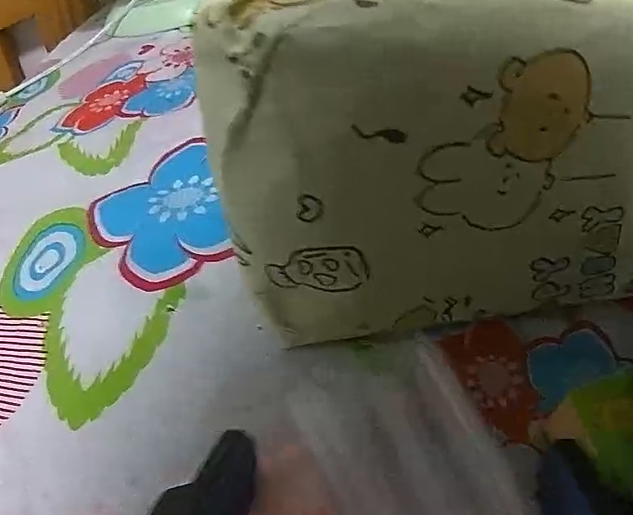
Q1. At what distance from the camera does the spot at [207, 381] appear (centimetres)? Digits only.
A1. 14.3

Q2. At what distance from the camera does the spot at [18, 141] appear (centimetres)? Digits only.
A2. 28.3

Q3. At what distance from the camera does the spot at [508, 19] appear (centimetres)? Digits only.
A3. 7.2

Q4. At what distance from the camera does the spot at [604, 280] appear (centimetres)? Digits only.
A4. 12.6

Q5. At what distance from the camera does the spot at [63, 419] appear (centimetres)? Digits only.
A5. 14.0

Q6. At what distance from the camera does the spot at [322, 68] appear (centimetres)? Digits only.
A6. 7.6

Q7. Distance, the spot at [335, 215] to the spot at [63, 419] (centimetres)? Digits only.
A7. 11.1

Q8. please estimate depth for the spot at [335, 215]
[centimetres] Digits only.
A8. 9.9

